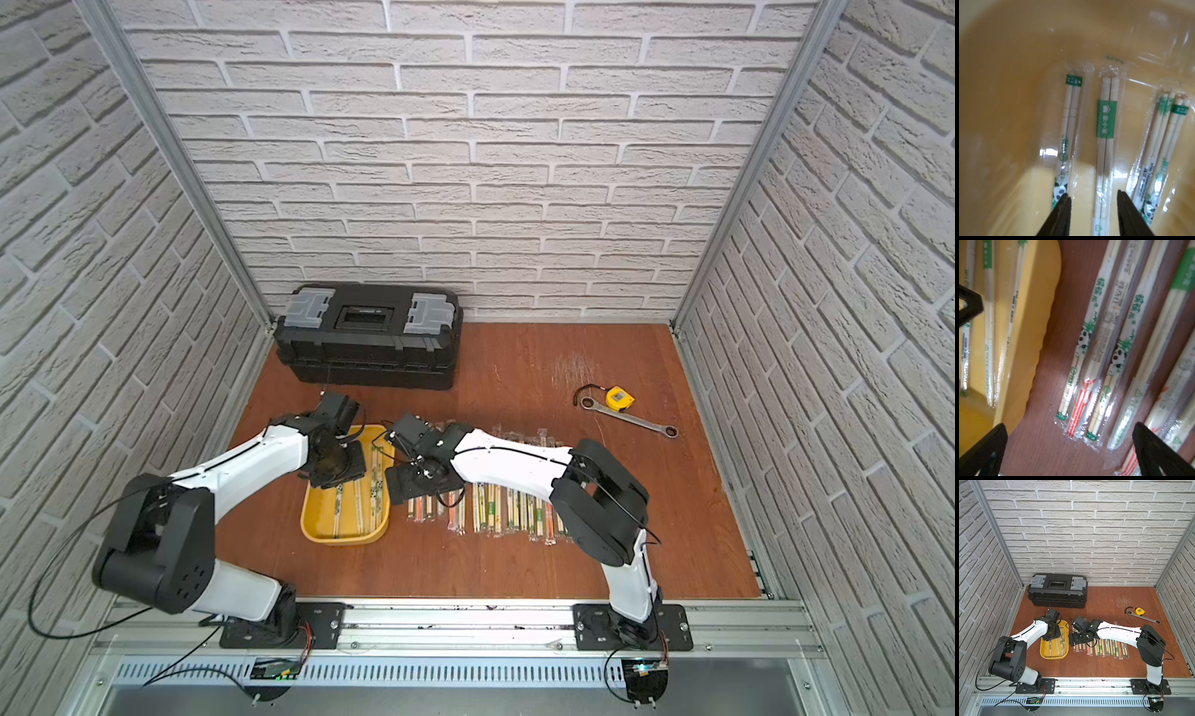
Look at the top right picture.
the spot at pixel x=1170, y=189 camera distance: 4 inches
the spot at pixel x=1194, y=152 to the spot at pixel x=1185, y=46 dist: 3 inches
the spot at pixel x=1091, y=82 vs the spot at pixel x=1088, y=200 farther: The spot at pixel x=1088, y=200
